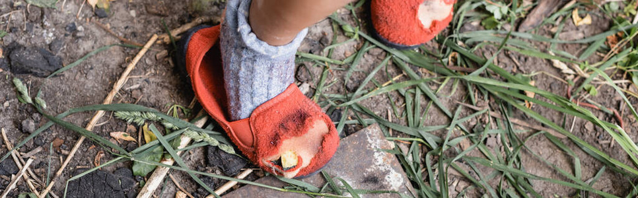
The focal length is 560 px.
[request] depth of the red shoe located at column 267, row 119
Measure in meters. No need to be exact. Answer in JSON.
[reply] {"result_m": 0.49}
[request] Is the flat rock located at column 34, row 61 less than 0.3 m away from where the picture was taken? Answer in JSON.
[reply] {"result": false}
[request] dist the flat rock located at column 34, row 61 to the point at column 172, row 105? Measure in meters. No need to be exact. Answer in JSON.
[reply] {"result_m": 0.14}
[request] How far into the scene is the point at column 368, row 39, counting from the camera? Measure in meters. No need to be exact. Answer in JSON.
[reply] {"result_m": 0.61}
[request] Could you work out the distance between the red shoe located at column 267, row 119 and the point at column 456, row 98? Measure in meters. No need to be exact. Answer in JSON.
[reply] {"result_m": 0.24}
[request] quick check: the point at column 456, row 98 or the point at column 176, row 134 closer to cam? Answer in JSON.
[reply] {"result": "point at column 176, row 134"}
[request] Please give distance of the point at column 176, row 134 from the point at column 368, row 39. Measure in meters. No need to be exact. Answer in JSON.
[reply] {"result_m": 0.23}
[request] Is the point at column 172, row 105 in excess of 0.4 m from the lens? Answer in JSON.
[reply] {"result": true}
